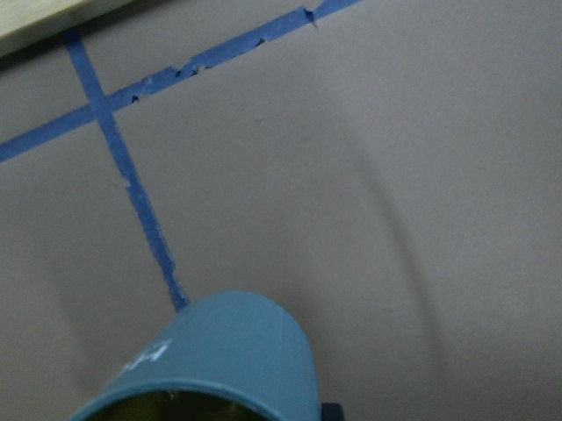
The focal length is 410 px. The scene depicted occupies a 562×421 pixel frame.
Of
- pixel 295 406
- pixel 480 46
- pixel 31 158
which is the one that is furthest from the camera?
pixel 31 158

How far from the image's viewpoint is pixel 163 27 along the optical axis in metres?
0.223

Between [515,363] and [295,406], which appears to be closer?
[295,406]

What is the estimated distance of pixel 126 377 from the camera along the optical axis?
0.371ft

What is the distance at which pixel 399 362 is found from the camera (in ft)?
0.726

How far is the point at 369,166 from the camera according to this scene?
21.8cm

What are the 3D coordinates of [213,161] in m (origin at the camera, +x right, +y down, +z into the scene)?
(-0.038, -0.026, 0.224)

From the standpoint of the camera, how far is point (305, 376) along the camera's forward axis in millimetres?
140

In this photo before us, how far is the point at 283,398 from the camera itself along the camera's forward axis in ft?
0.366

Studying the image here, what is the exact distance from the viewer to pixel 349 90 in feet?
0.710

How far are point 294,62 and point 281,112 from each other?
0.027 m

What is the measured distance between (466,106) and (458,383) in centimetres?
14.8

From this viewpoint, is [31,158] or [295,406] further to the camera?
[31,158]

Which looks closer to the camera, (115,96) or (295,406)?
(295,406)

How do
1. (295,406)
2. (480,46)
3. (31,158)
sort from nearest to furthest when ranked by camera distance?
(295,406)
(480,46)
(31,158)

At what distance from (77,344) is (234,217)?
118 millimetres

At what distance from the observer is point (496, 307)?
21.6 centimetres

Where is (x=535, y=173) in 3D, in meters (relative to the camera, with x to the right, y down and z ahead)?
(0.132, -0.019, 0.211)

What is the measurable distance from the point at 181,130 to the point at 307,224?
0.087 m

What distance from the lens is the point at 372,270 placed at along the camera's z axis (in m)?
0.220

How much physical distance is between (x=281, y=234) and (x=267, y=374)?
109 mm

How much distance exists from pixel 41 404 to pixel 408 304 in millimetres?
220

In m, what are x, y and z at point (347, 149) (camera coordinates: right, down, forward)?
(0.035, -0.032, 0.218)
